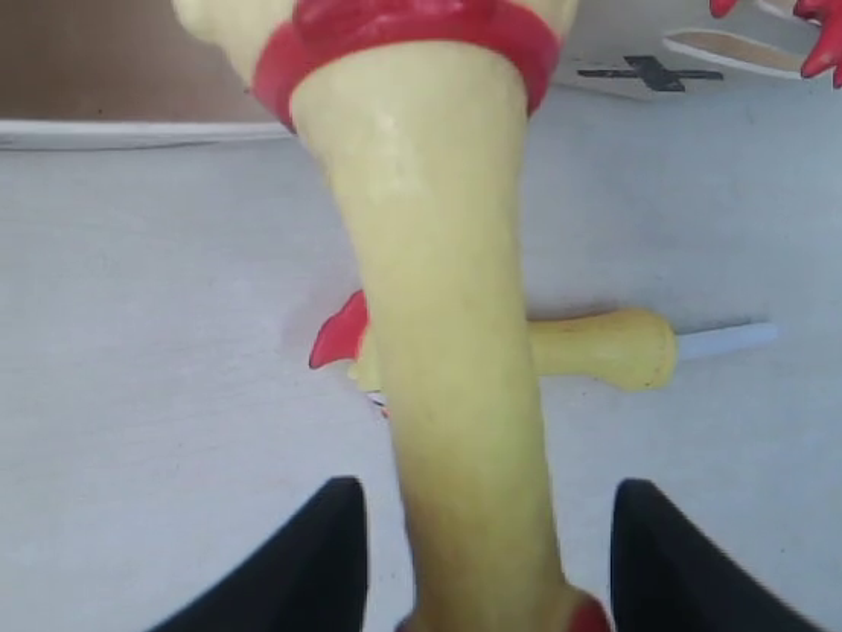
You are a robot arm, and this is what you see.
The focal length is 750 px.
The left/right displacement of the long rubber chicken located at (411, 98) relative to the tool tip is 1.0cm left.
In this camera frame, the fingers aim at the long rubber chicken located at (411, 98) once they move up.
